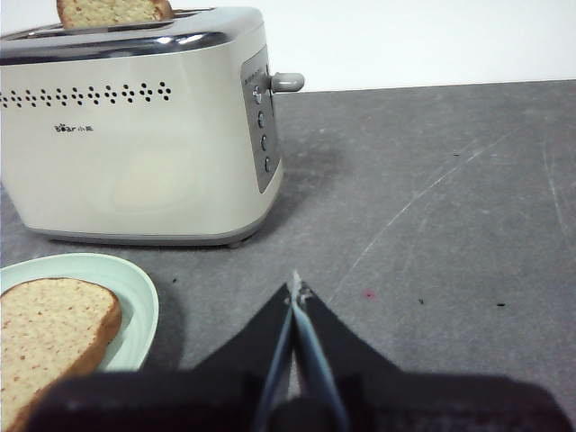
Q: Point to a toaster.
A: (135, 135)
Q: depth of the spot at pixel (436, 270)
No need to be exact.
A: 32 cm.
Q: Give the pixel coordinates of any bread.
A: (50, 328)
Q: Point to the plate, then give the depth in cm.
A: (135, 301), 31 cm
